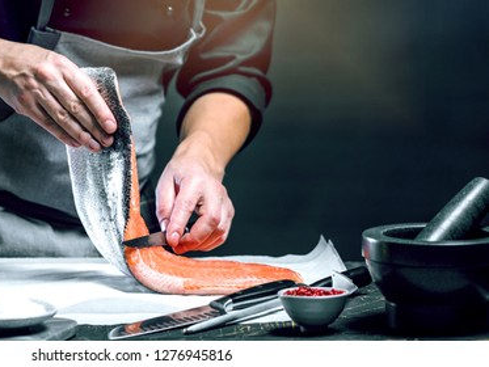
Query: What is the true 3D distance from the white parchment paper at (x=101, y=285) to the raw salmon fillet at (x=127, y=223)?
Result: 10cm.
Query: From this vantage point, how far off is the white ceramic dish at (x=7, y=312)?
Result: 168cm.
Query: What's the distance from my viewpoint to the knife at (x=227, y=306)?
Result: 175cm.
